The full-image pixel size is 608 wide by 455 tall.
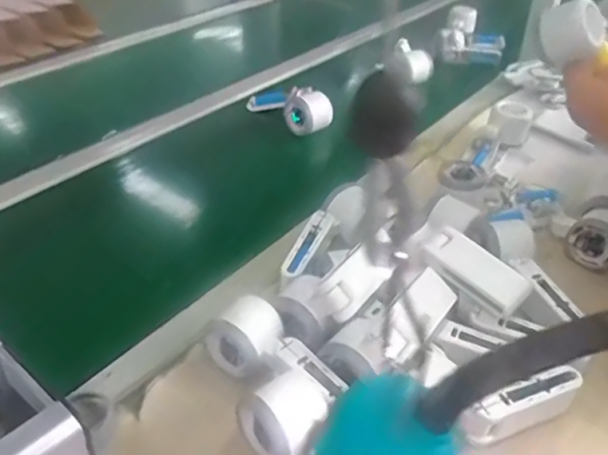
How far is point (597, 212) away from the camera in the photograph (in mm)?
645

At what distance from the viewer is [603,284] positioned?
61.1cm

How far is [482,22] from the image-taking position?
169.6cm

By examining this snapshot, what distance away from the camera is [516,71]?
103.9 centimetres

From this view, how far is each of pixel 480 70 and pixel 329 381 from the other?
2.641 ft

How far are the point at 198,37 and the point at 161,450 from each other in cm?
129.1

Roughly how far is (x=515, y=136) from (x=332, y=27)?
80.1 cm

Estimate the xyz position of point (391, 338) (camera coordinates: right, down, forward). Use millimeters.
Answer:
(69, 87, 460)

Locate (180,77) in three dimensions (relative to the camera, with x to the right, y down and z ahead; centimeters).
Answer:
(-34.2, -41.4, 162.8)

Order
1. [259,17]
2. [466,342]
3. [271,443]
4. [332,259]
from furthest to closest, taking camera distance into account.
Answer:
1. [259,17]
2. [332,259]
3. [466,342]
4. [271,443]

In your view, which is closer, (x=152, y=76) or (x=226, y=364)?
(x=226, y=364)

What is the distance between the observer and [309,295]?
518 millimetres

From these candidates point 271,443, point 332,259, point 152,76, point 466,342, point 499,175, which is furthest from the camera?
point 152,76

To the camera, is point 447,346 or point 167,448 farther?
point 447,346

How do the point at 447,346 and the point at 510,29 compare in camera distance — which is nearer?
the point at 447,346

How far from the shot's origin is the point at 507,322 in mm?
513

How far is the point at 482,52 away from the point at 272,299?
78.7cm

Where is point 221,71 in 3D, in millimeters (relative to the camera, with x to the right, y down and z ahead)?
(-224, -425, 1600)

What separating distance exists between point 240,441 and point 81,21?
3.452 feet

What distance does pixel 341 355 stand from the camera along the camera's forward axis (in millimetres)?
467

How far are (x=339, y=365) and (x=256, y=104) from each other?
0.56m

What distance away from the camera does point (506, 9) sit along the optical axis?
5.419 ft

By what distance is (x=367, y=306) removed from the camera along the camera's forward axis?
525mm
